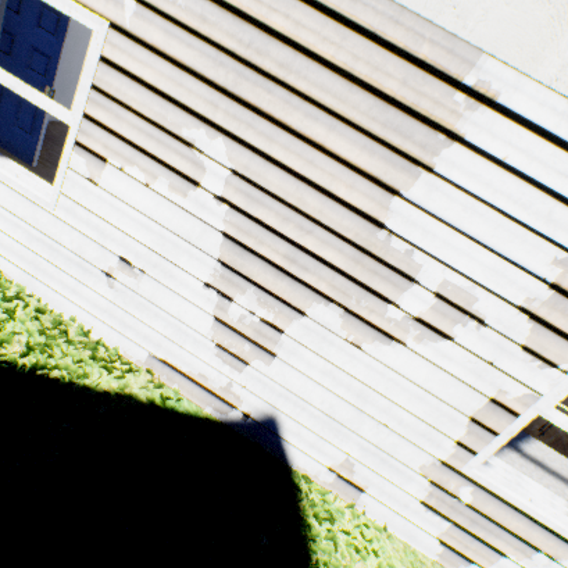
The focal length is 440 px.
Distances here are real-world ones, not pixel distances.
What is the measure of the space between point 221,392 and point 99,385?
1.06m

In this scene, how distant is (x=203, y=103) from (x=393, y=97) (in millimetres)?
1285

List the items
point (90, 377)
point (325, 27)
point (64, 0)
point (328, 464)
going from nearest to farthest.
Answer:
point (325, 27) < point (64, 0) < point (90, 377) < point (328, 464)

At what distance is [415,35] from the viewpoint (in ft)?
8.60

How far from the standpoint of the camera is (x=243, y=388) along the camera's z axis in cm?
394

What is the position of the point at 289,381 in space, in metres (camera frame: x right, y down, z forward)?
(0.04, 0.81, 3.79)

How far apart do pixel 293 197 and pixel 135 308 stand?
1.77 metres

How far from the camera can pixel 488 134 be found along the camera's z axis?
9.00 feet

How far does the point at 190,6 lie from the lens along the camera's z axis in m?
2.82

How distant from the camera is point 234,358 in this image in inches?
151

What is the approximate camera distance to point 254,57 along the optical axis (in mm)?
2858

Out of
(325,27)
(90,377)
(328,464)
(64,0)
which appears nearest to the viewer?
(325,27)

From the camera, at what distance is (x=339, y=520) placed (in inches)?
156

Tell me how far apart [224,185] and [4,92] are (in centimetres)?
441

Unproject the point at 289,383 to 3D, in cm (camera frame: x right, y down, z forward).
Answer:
(4, 84, 380)

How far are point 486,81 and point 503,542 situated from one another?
3.61m

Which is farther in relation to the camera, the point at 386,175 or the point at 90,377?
the point at 90,377

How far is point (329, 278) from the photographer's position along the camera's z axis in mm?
3345

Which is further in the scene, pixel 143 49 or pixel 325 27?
pixel 143 49

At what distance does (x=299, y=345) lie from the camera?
11.9ft

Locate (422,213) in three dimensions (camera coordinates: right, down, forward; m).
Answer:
(0.92, -0.48, 3.01)

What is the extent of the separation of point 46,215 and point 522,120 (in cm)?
365

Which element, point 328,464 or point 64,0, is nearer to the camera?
point 64,0
